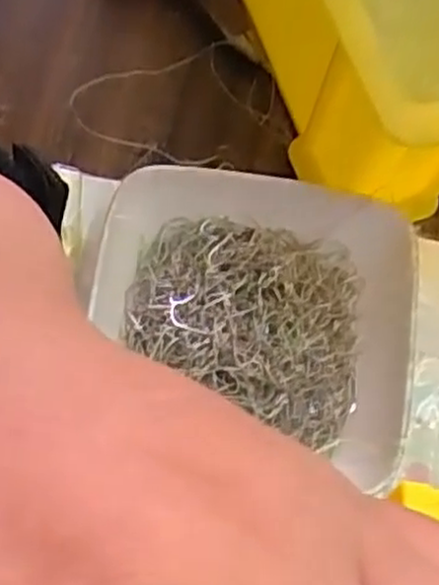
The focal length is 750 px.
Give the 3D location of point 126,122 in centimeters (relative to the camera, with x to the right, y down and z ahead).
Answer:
(-3.5, -6.1, 27.8)

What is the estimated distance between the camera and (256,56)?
0.288 metres

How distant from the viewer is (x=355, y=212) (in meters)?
0.247

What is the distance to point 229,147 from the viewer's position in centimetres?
28.0

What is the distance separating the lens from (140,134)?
0.910 ft

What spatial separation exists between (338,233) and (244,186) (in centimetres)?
3.4

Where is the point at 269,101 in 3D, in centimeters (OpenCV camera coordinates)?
(1.7, -6.9, 29.0)

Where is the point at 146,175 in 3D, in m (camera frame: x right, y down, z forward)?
(-0.024, -0.037, 0.246)

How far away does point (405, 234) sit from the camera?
0.812 feet

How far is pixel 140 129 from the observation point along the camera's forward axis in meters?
0.278

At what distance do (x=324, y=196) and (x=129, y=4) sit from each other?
11.7cm

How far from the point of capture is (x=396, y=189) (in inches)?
10.37

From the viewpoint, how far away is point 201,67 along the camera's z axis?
289mm

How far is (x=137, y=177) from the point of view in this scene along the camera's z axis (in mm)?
246

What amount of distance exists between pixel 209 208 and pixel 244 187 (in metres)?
0.013
